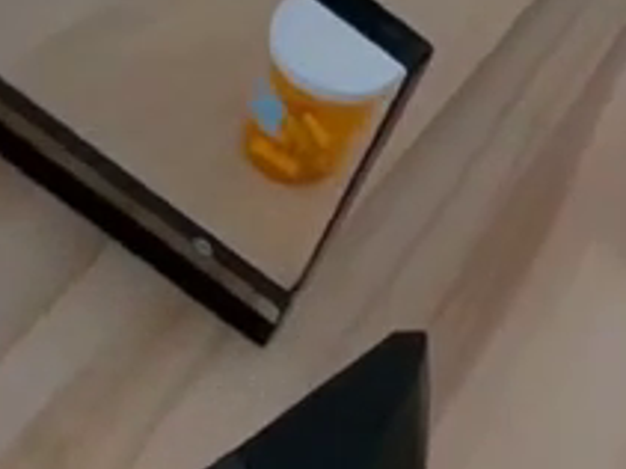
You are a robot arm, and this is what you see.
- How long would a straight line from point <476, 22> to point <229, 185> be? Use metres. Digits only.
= 0.150
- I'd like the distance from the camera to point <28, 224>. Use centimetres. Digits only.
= 38.6
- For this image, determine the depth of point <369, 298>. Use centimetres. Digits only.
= 40.5
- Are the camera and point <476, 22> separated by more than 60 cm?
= Nope
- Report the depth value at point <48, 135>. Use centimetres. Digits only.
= 36.8
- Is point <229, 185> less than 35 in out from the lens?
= Yep
